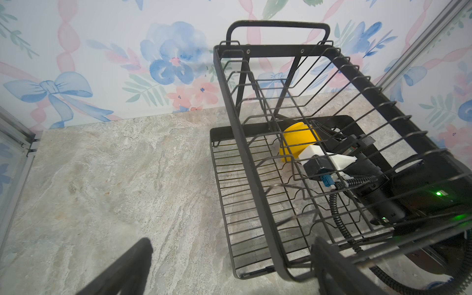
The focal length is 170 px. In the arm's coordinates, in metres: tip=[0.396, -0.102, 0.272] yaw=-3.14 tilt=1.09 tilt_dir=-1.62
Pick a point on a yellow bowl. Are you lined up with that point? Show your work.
Yellow bowl: at (297, 141)
Spot straight below the gripper: (216, 268)
Error right in the image ≈ 0.157 m
Error up in the image ≈ 0.202 m
Image right, in the arm's axes = (cos(yaw), sin(yaw)) = (cos(-3.14), sin(-3.14)) = (-1.000, -0.002)
Image up, in the arm's axes = (-sin(yaw), cos(yaw)) = (0.002, -1.000)
Move = error right · image right + error up · image up = 0.157 · (-1.000, -0.002) + 0.202 · (0.002, -1.000) = (-0.157, -0.202) m
Target = tip + move = (0.396, -0.102) + (-0.157, -0.202) = (0.239, -0.304) m
Length of the move = √((-0.157)² + (-0.202)²) = 0.256 m
Lined up (within 0.02 m)? 0.256 ≥ 0.02, so no
